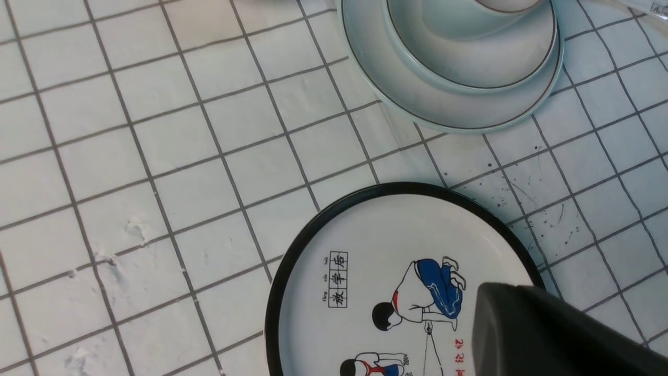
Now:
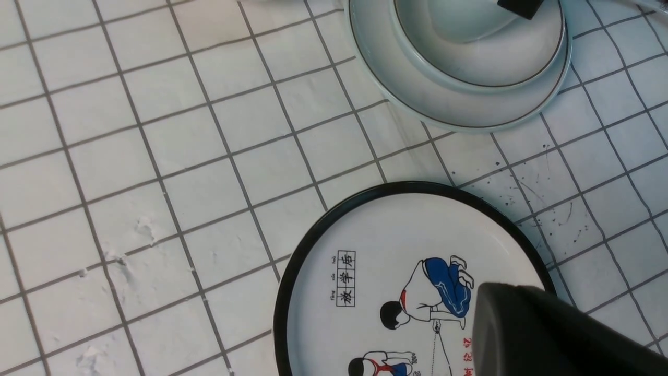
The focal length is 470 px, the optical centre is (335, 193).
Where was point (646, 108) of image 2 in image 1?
[637, 111]
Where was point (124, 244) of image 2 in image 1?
[115, 244]
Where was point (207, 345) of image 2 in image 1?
[198, 347]
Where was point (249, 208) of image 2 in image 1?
[241, 208]
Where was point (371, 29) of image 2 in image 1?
[365, 29]
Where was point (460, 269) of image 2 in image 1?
[452, 270]
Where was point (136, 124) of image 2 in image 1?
[127, 123]
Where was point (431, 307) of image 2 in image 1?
[423, 308]
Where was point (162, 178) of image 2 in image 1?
[152, 178]
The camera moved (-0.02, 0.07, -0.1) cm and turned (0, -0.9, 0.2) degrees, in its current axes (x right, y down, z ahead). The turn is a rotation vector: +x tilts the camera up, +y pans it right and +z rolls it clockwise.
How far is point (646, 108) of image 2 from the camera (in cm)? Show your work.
Match in image 1: (637, 111)
Lens distortion: small
With the camera's turn undone = (637, 111) rotated by (0, 0.9, -0.2) degrees = (647, 109)
Disparity in x = 647 - 646 = 1 px, too small to triangulate
Depth: about 39.2 cm
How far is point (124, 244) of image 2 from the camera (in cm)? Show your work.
Match in image 1: (115, 244)
Lens distortion: small
With the camera's turn undone = (115, 244) rotated by (0, 0.9, -0.2) degrees = (124, 244)
Disparity in x = 124 - 124 = 0 px, too small to triangulate
Depth: about 29.6 cm
